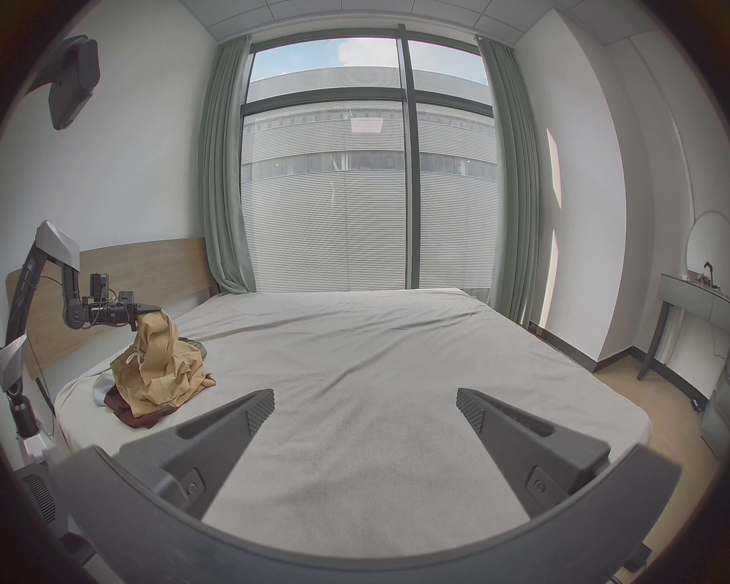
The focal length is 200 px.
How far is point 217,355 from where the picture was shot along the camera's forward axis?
0.614 meters

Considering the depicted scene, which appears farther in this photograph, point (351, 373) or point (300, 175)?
point (300, 175)

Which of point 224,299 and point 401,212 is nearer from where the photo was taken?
point 224,299

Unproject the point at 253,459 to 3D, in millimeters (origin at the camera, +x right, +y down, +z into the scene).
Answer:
(-219, 327, 279)

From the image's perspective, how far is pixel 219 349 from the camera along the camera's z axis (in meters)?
0.651

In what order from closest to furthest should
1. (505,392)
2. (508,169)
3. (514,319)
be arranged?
(505,392) → (508,169) → (514,319)

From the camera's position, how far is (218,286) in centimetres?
140.2

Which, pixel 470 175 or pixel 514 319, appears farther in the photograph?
pixel 514 319

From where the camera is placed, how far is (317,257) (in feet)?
5.100

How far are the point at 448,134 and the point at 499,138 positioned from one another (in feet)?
1.403

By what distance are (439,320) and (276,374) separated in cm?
73.8

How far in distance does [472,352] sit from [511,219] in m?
1.286

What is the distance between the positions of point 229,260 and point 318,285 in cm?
74.2

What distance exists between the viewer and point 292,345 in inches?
28.27

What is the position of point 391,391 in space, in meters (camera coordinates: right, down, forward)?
(0.071, 0.259, 0.483)

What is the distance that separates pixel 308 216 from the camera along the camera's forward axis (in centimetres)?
147.4

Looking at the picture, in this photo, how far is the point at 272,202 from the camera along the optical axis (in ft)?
4.679

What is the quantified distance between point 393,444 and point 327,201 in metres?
1.559

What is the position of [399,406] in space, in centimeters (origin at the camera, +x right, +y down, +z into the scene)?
(8.3, 27.3, 42.9)

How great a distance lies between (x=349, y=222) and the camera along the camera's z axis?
150.6cm

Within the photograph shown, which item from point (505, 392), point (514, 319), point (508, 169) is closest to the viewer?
point (505, 392)

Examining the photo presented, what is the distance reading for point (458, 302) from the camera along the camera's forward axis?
3.789 feet

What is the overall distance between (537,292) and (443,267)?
3.053 feet
